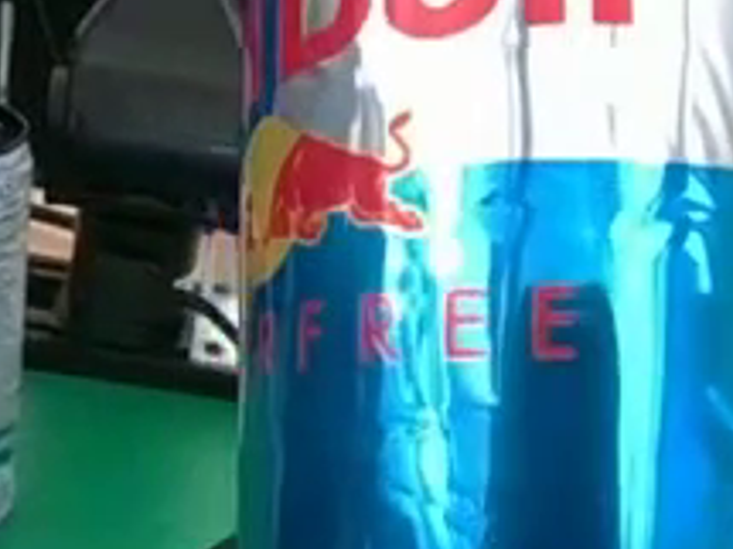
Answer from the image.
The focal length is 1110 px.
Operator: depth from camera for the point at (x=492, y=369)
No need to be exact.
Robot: Roughly 7 cm
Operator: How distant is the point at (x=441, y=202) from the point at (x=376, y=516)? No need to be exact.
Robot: Roughly 2 cm
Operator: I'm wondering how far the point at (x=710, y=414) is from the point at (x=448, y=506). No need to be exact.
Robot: Roughly 2 cm
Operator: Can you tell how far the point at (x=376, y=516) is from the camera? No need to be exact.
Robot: Roughly 7 cm
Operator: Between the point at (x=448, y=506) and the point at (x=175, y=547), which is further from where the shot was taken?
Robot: The point at (x=175, y=547)
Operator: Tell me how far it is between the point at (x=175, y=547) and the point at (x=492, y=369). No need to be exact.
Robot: Roughly 38 cm
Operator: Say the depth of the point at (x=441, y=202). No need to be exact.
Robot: Roughly 8 cm
